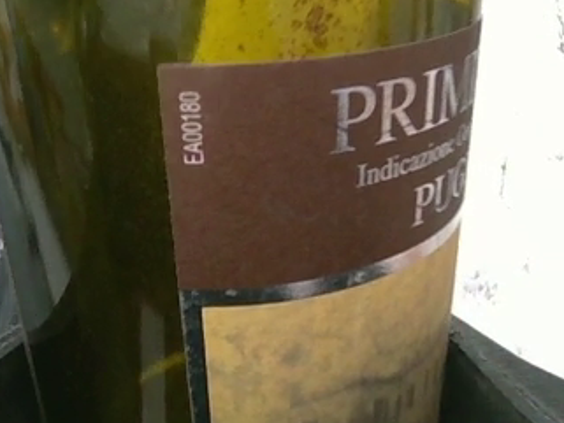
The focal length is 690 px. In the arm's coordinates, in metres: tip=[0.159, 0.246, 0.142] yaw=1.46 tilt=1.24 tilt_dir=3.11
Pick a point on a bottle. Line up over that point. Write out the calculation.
Bottle: at (220, 4)
Spot straight below the gripper: (240, 326)
Error right in the image: about 0.022 m, ignoring height (the point only appears left of the landing spot because of the viewpoint)
Error up in the image: about 0.013 m
Image right, in the arm's axes = (cos(yaw), sin(yaw)) = (cos(1.46), sin(1.46)) = (0.111, 0.994)
Image up, in the arm's axes = (-sin(yaw), cos(yaw)) = (-0.994, 0.111)
Move = error right * image right + error up * image up = 0.022 * (0.111, 0.994) + 0.013 * (-0.994, 0.111) = (-0.010, 0.023) m
Target = tip + move = (0.159, 0.246) + (-0.010, 0.023) = (0.149, 0.269) m
Distance to move = sqrt((-0.010)^2 + 0.023^2) = 0.025 m
Lined up to begin with (within 0.02 m)? 0.025 >= 0.02, so no
